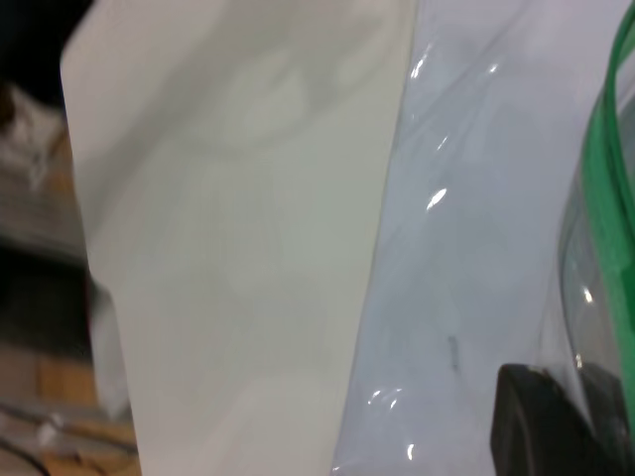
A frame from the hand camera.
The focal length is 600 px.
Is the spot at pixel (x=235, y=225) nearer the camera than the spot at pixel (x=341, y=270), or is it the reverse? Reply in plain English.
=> Closer: the spot at pixel (x=341, y=270)
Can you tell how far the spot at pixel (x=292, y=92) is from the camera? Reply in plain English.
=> About 14.8 in from the camera.
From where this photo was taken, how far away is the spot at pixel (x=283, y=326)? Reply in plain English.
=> The depth is 12.8 in.
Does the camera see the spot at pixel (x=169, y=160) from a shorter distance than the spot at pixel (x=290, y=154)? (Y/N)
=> N
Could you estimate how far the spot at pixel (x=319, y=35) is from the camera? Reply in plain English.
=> Around 14.6 in.
